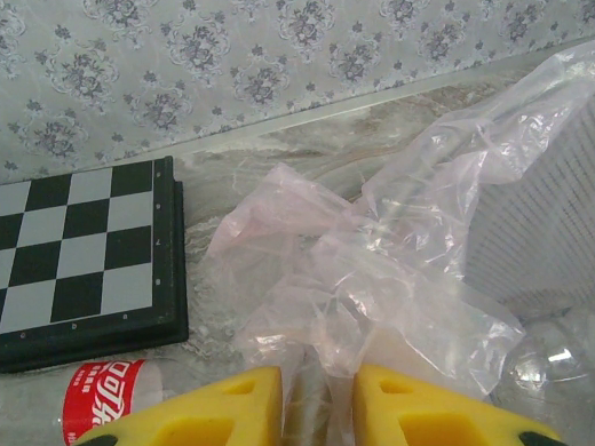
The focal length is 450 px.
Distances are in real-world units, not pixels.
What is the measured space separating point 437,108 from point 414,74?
7.4 cm

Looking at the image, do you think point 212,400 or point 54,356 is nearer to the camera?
point 212,400

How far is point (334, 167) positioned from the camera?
486mm

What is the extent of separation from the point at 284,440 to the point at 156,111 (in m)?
0.476

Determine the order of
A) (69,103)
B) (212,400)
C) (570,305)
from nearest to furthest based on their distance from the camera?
1. (212,400)
2. (570,305)
3. (69,103)

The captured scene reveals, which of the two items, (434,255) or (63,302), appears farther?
(63,302)

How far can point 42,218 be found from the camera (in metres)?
0.415

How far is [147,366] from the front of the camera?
32.1cm

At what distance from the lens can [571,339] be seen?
0.713 ft

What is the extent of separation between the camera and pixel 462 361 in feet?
0.289

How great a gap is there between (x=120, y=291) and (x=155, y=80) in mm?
228

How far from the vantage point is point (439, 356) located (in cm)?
8.7

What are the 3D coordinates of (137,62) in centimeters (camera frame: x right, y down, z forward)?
(-15.9, -16.0, 44.8)

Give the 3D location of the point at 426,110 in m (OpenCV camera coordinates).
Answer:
(0.153, -0.134, 0.529)

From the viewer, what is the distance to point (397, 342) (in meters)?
0.086

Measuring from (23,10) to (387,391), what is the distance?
44.5cm

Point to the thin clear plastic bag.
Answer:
(395, 268)

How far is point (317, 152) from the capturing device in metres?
0.500
